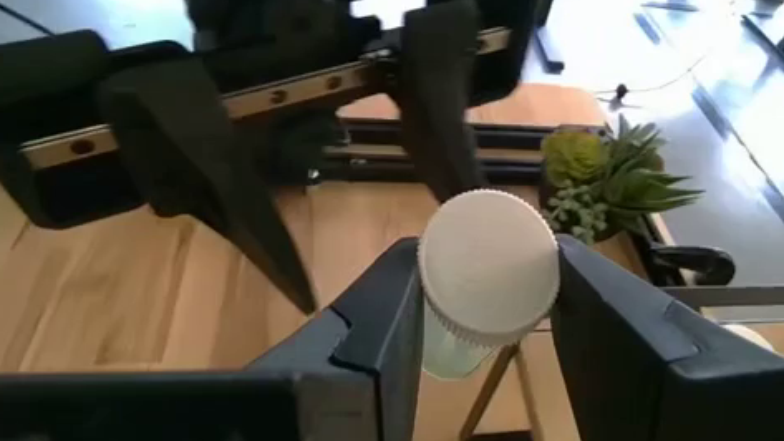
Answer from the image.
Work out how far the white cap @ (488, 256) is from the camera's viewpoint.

approximately 9.5 cm

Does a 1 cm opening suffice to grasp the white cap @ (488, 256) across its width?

no

